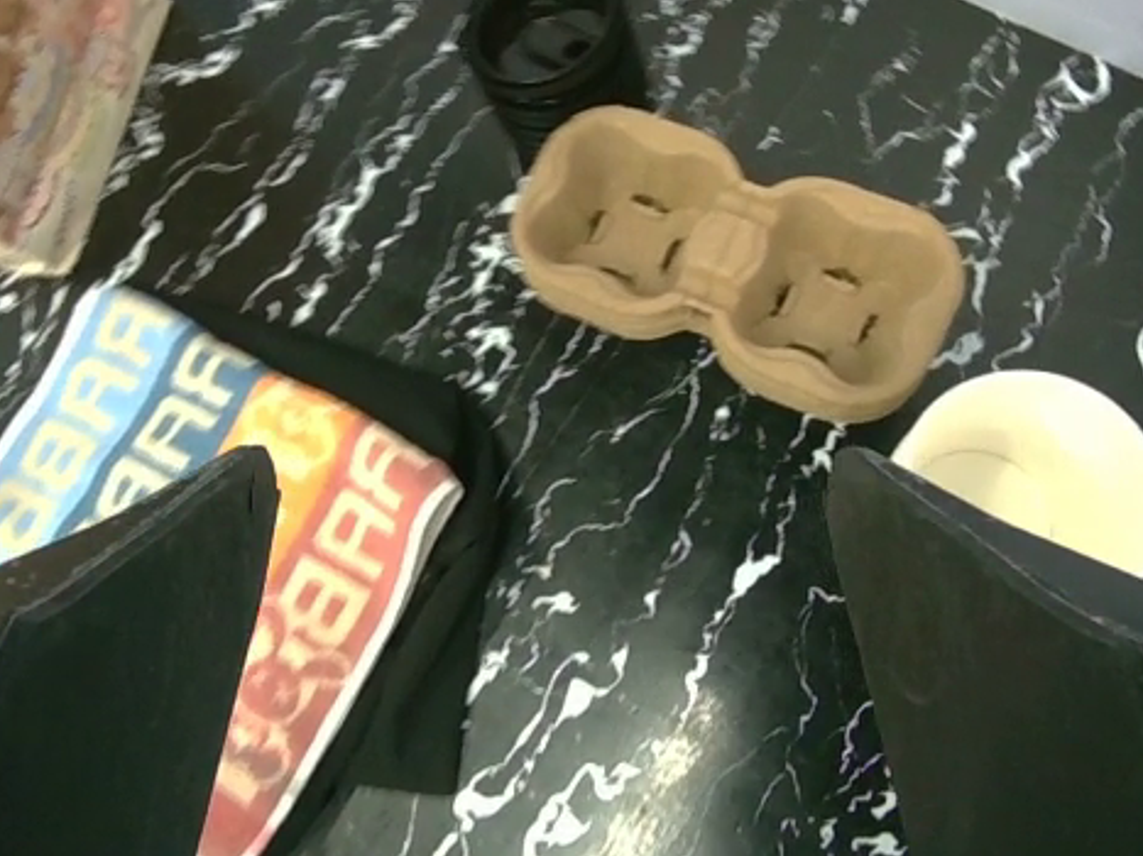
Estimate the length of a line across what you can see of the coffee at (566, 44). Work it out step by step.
Physical span ≈ 8.2 cm
Edges: (482, 87), (627, 14)
Apparent span = √((627 − 482)² + (87 − 14)²) = 162 px
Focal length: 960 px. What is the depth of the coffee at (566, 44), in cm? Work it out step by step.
Depth = focal length × physical span ÷ apparent span = 960 × 8.2 ÷ 162 = 48.6 cm
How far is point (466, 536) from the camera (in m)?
0.485
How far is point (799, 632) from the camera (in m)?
0.481
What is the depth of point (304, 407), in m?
0.520
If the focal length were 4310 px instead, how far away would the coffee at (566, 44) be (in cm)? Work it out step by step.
Depth = focal length × physical span ÷ apparent span = 4310 × 8.2 ÷ 162 = 218.2 cm
